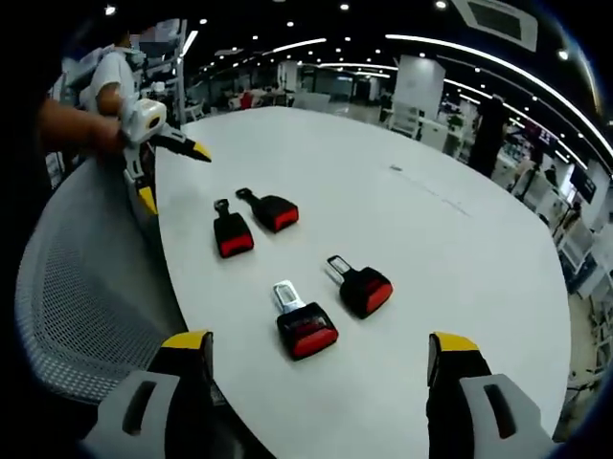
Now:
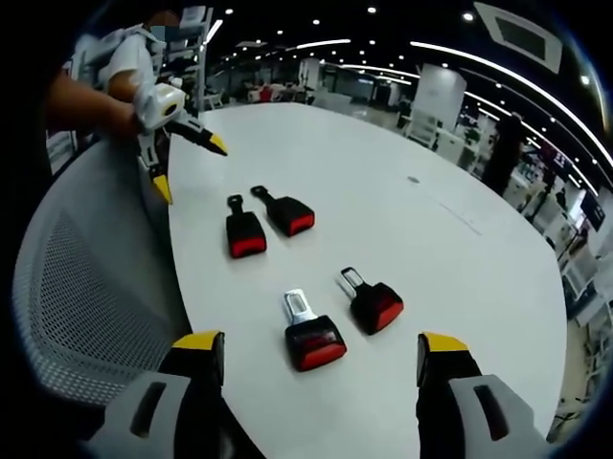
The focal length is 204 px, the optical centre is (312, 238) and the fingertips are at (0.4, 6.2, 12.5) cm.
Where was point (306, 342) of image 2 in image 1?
[297, 329]
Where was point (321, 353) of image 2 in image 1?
[313, 339]
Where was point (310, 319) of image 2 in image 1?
[300, 307]
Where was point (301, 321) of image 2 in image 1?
[291, 310]
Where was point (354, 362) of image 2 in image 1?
[347, 346]
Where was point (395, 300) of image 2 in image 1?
[383, 283]
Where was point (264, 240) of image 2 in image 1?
[251, 238]
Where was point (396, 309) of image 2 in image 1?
[384, 291]
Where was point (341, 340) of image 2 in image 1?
[331, 325]
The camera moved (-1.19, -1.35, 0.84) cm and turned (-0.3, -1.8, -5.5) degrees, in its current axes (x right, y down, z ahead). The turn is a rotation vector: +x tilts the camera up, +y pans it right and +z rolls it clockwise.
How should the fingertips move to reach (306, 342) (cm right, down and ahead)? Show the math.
Same point in image 1: (297, 329)
Lens distortion: too large to triangulate
Depth by eye ≈ 17.4 cm
Right of the camera ≈ -0.6 cm
Down from the camera ≈ 9.8 cm
From the fingertips = (right, down, depth) − fingertips = (-0.6, 9.8, 17.4) − (0.4, 6.2, 12.5) = (-1.0, 3.6, 4.9) cm
Between the fingers? no
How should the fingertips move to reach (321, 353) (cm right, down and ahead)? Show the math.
Same point in image 1: (313, 339)
Lens distortion: too large to triangulate
Depth by eye ≈ 17.2 cm
Right of the camera ≈ 0.8 cm
Down from the camera ≈ 11.0 cm
From the fingertips = (right, down, depth) − fingertips = (0.8, 11.0, 17.2) − (0.4, 6.2, 12.5) = (0.4, 4.8, 4.7) cm
Between the fingers? no
